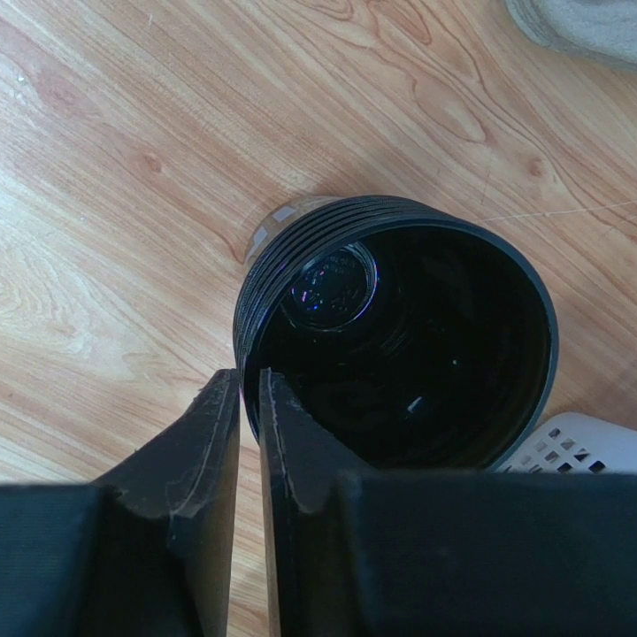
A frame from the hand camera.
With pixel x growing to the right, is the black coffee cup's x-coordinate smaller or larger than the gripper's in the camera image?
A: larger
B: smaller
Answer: A
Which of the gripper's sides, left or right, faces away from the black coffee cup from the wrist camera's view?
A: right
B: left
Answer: B
